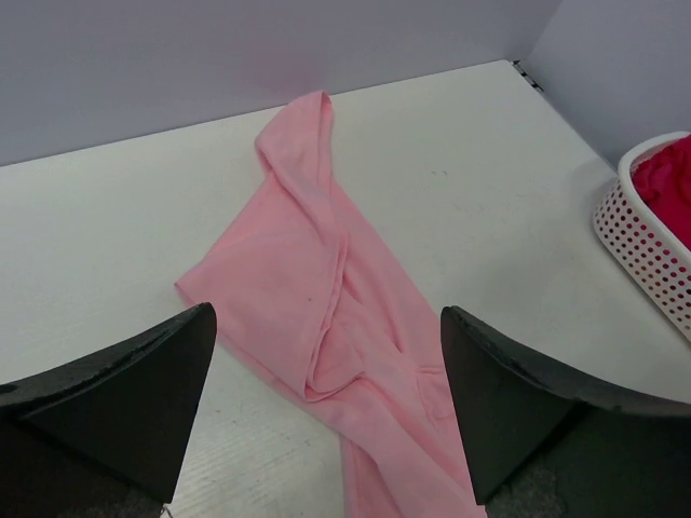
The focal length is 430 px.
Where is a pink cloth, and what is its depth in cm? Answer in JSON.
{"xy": [320, 310], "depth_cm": 38.9}
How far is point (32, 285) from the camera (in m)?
0.380
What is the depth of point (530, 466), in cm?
7.9
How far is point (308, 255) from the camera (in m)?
0.431
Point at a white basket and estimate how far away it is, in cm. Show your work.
Location: (653, 256)
Opposite edges: (600, 237), (676, 236)
Apparent span = sqrt((676 - 600)^2 + (237 - 236)^2) = 76 px
Real span ≈ 8.9 cm
Depth = focal length * real span / apparent span = 430 * 8.9 / 76 = 50.4 cm
